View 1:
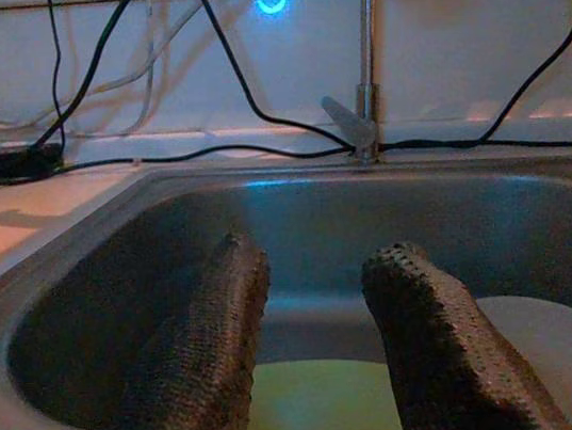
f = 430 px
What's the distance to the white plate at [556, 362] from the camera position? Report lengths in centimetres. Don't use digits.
thirty-six centimetres
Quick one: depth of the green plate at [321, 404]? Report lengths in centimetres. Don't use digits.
thirty-seven centimetres
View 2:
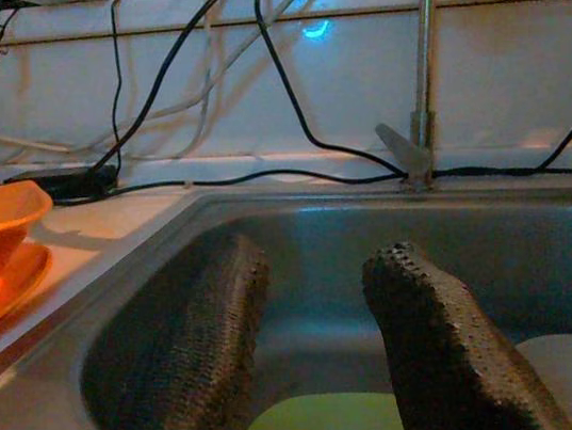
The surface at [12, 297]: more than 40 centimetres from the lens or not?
nope
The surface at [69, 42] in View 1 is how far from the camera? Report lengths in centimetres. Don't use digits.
fifty centimetres
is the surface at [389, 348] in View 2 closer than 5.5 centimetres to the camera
nope
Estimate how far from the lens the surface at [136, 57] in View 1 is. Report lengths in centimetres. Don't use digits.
fifty-one centimetres
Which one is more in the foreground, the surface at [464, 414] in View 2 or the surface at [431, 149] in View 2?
the surface at [464, 414] in View 2
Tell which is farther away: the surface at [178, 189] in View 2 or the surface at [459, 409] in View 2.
the surface at [178, 189] in View 2
